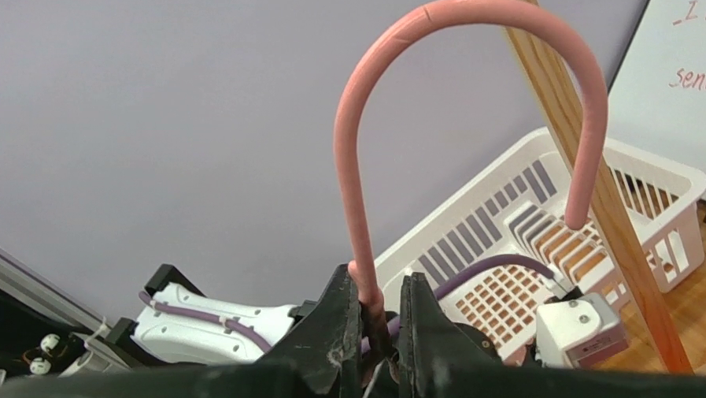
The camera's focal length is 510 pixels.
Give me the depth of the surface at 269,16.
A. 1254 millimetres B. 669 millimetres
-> B.
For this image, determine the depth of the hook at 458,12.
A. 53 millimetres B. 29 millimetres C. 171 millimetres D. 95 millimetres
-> D.
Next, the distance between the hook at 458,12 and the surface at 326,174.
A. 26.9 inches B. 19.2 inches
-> A.
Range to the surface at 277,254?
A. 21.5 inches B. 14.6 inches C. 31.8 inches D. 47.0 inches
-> C.
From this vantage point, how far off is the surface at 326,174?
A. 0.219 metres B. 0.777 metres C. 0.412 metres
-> B.
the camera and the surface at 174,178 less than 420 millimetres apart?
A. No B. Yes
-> A.
